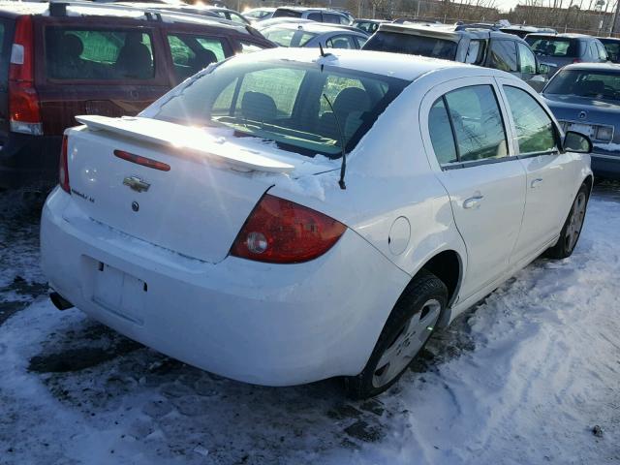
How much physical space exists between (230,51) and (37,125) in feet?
7.48

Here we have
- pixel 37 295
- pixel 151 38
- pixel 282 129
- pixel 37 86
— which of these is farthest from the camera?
pixel 151 38

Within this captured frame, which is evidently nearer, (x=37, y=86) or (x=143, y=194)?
(x=143, y=194)

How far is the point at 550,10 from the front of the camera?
161ft

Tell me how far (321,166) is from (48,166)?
2.96 meters

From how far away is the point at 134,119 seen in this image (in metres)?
3.43

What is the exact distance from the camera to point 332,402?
10.8 feet

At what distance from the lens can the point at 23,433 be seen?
9.21 feet

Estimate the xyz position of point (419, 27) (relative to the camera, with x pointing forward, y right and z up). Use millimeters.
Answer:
(10664, 1765, 3289)

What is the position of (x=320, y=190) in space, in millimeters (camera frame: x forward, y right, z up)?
(2689, 41, 171)

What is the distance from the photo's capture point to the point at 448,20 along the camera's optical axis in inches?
1655

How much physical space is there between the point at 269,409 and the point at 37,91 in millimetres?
3170

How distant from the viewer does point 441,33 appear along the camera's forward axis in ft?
33.7

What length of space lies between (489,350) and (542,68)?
1109cm

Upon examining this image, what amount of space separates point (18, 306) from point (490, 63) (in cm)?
960

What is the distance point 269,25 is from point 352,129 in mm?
11694

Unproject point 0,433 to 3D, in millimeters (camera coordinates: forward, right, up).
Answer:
(2797, -1303, -846)

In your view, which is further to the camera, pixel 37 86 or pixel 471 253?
pixel 37 86

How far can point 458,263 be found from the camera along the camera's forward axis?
355 centimetres

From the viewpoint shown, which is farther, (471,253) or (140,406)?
(471,253)

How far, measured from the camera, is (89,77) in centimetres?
535

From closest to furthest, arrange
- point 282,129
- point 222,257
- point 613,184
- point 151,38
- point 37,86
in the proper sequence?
point 222,257 < point 282,129 < point 37,86 < point 151,38 < point 613,184

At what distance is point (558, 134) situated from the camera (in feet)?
16.0
